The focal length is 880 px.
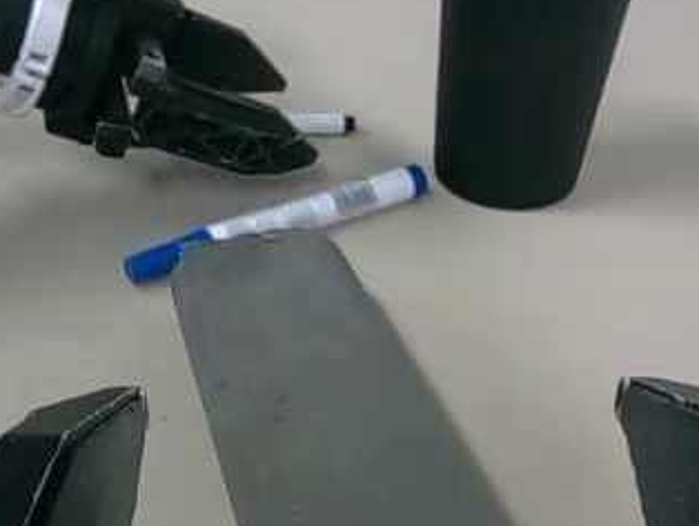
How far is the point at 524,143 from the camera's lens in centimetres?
32.5

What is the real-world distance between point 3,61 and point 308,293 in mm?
139

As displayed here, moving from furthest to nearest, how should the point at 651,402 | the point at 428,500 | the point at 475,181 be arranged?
1. the point at 475,181
2. the point at 428,500
3. the point at 651,402

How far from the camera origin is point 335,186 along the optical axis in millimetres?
354

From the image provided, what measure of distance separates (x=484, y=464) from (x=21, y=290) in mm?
160

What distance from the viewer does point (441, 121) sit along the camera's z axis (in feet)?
1.13

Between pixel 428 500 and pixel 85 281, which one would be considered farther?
pixel 85 281

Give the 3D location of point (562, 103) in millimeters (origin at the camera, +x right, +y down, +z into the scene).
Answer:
(73, -55, 316)

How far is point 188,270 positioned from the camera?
0.26m

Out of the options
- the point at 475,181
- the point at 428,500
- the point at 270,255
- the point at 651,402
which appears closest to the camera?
the point at 651,402

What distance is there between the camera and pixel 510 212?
13.55 inches

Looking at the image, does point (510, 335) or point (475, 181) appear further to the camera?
point (475, 181)

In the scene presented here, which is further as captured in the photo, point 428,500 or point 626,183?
point 626,183

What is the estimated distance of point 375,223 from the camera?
13.04 inches

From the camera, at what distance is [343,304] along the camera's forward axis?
252 millimetres

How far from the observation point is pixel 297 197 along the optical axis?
34.6 cm

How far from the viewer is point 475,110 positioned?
324 millimetres

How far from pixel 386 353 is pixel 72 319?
4.18 inches

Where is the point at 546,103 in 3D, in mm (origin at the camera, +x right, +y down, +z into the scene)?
(68, -55, 315)

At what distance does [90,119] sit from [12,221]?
4.8 centimetres

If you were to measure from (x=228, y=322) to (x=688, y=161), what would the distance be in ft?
0.76

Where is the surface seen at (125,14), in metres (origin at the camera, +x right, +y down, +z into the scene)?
(-0.078, -0.086, 0.306)

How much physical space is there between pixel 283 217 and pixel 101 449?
9.27 inches
